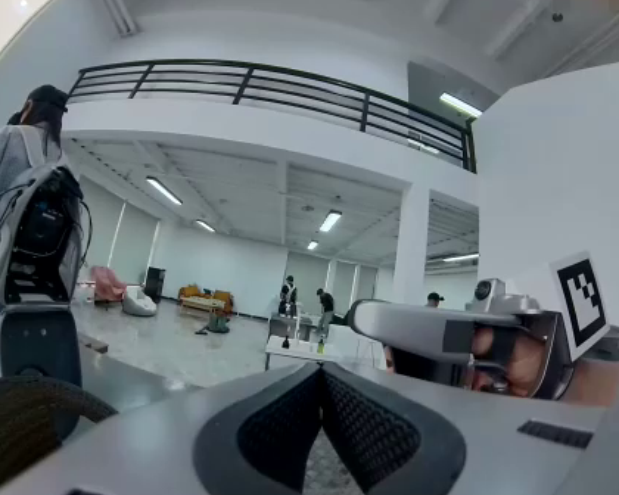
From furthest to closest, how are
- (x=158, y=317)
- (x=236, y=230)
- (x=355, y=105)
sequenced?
1. (x=236, y=230)
2. (x=158, y=317)
3. (x=355, y=105)

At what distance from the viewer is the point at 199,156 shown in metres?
2.882

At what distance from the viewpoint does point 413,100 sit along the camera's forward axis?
4.063 m

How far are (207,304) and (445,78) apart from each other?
731.1 centimetres

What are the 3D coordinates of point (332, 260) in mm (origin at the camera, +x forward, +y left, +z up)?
(5907, -610, -334)

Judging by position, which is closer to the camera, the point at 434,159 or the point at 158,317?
the point at 434,159

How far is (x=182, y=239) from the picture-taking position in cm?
597.6

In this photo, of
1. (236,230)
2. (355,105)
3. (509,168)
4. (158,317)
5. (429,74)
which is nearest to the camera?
(509,168)

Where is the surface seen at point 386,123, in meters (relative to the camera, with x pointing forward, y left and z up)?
(2.510, -0.958, 1.574)

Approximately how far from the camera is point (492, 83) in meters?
2.719

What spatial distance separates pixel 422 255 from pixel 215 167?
301.8cm

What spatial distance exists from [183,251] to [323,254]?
4.001 m

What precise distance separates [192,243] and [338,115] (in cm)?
534.4

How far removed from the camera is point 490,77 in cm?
266.3

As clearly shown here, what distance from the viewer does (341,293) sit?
587.5cm

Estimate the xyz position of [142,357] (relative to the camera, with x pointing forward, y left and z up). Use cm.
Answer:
(229.6, 215.9, -138.7)

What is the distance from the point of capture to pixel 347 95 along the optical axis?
247.3cm

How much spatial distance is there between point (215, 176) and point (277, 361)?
2970 millimetres

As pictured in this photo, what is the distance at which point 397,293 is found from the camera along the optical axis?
212.6cm

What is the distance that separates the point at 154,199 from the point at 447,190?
659.0cm

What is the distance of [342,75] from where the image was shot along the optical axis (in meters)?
2.646

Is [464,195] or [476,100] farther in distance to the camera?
[476,100]

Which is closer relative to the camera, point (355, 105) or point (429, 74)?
point (355, 105)
